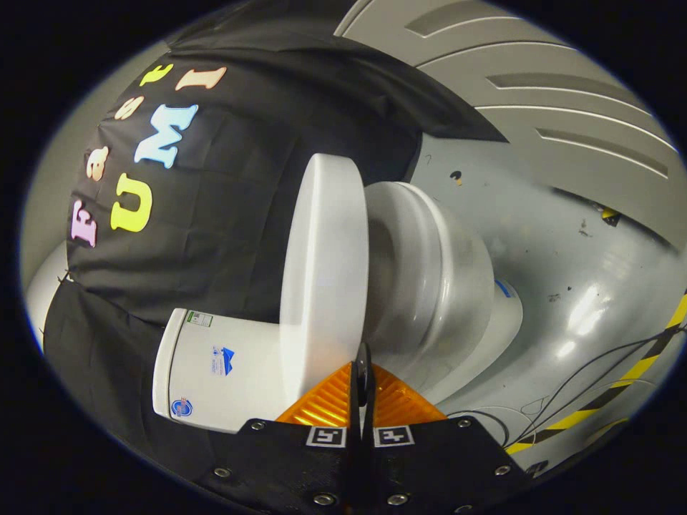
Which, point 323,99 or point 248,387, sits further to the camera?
point 323,99

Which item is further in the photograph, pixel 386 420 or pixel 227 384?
pixel 227 384

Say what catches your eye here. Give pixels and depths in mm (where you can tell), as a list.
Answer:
- white lid (323, 265)
- yellow-and-black tape strip (645, 365)
- grey ribbed wall panel (544, 93)
- glossy grey floor (544, 236): 385 mm

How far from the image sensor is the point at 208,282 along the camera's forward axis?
1.052 m

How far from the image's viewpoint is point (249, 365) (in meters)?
0.415

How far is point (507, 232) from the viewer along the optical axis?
0.496m

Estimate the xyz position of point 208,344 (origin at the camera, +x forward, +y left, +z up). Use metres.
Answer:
(0.426, 0.317, -0.224)

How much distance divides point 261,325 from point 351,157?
0.924m

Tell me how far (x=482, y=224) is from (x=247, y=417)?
0.799 metres

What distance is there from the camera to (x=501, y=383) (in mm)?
332

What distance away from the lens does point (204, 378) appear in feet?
1.117

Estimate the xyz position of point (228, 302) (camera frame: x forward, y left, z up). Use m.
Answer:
(1.126, 0.633, -0.274)

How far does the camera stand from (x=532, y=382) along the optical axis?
0.272 meters

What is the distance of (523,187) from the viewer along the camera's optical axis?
470 mm

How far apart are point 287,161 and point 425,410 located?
109.2cm

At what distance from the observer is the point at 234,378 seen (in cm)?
37.3

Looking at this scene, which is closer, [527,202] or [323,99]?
[527,202]

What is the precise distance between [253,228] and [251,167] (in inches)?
12.98
